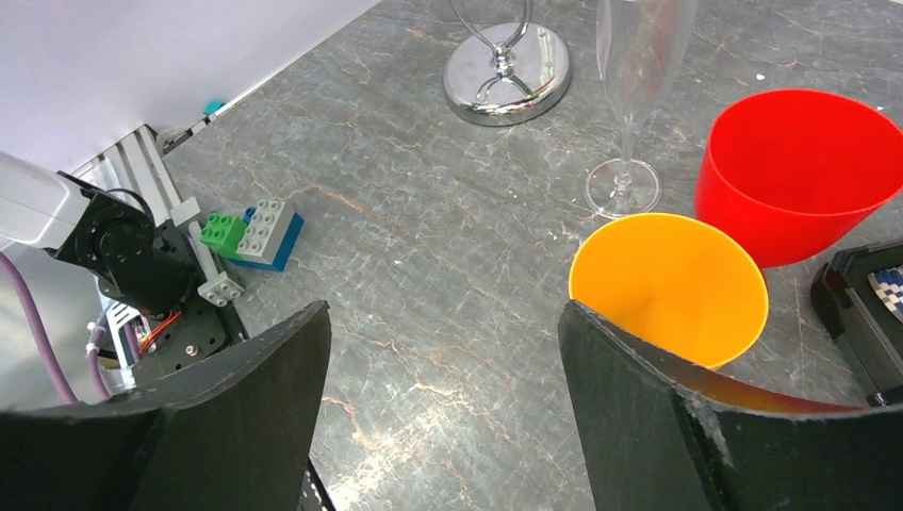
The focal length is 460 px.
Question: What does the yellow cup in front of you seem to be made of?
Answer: The yellow cup seems to be made of plastic.

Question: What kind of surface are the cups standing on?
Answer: They are standing on a grey, marble-patterned surface with pale and brownish veins.

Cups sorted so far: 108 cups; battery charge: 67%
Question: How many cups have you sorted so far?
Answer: I have sorted 108 cups so far.

Question: What forward distance along the approach axis separates the fingertips from the flute seen at (635, 64)? Give it in inches. Leave out the unit.
Answer: 7.3

Question: so is the flute seen at (635, 64) left of the tool tip or what
(yes/no)
Answer: No

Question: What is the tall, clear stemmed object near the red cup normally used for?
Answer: Drinking sparkling wine

